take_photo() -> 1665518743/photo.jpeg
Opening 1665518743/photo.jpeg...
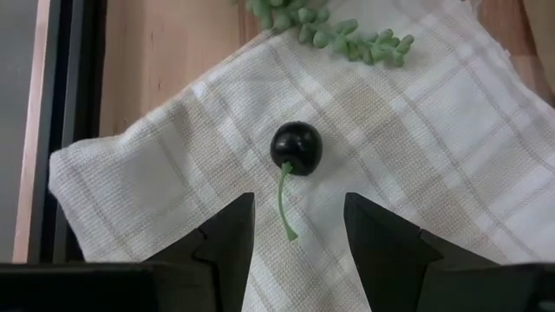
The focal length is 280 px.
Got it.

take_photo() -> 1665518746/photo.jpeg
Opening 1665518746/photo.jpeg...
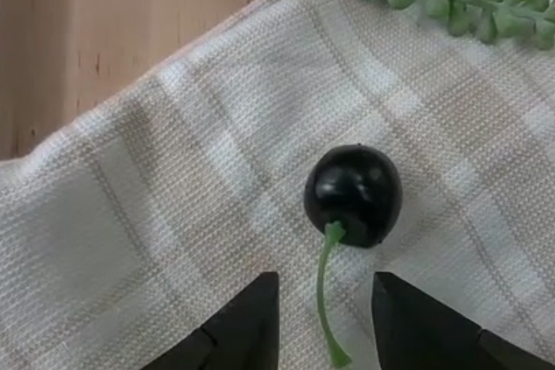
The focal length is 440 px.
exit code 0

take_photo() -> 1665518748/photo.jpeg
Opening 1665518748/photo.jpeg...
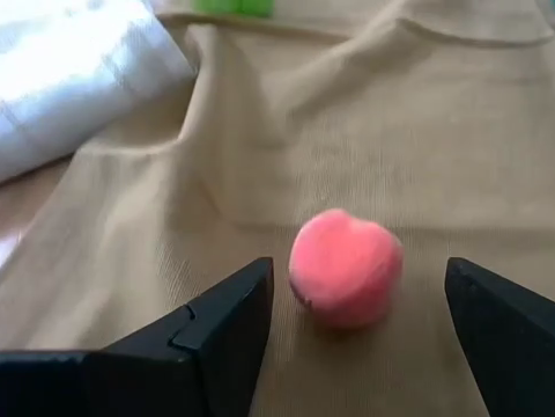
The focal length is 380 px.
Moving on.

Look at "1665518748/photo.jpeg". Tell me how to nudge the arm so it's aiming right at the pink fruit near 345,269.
left by 0.7 cm and up by 0.9 cm
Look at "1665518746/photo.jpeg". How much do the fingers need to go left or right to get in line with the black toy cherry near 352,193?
right by 0.4 cm
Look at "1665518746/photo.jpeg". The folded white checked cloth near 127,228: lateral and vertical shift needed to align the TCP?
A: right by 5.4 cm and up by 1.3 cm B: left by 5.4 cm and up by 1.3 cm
B
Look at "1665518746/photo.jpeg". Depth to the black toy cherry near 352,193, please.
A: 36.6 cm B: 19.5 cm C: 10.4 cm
C
